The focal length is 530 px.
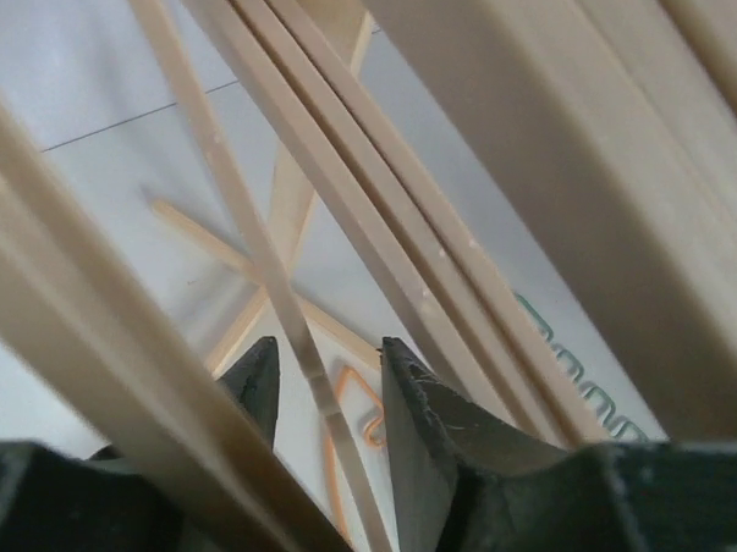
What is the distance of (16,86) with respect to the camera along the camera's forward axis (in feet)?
1.301

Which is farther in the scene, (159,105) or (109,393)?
(159,105)

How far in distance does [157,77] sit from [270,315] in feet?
0.812

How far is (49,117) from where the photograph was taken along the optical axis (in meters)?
0.446

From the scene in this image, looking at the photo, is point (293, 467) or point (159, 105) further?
point (159, 105)

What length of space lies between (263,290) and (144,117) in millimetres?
212

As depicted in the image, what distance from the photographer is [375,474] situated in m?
0.471

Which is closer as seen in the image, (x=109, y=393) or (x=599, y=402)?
(x=109, y=393)

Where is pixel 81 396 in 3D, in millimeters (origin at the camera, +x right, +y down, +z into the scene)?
(-35, 14, 61)

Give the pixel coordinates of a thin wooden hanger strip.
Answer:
[296, 324]

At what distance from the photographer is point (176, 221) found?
1.590 feet

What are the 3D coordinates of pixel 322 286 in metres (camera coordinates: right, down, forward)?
(-0.046, 0.010, 0.505)

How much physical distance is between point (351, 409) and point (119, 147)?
1.101 ft

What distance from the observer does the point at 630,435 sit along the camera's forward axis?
0.538 m

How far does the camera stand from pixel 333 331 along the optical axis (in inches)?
19.20

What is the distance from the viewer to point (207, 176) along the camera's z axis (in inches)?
19.99

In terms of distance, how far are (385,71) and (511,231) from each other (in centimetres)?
22.3

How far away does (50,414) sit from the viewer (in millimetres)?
423
